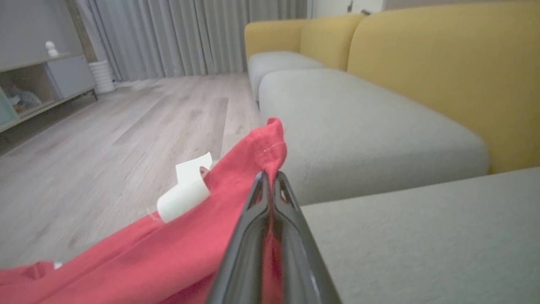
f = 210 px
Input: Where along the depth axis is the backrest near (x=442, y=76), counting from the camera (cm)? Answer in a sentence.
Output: I'd say 70.1cm.
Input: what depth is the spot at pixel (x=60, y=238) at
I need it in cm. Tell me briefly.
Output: Maybe 72.1cm.
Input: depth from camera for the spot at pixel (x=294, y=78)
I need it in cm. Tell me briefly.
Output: 107.9cm from the camera.
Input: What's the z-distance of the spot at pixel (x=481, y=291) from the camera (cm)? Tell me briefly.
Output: Around 19.1cm.
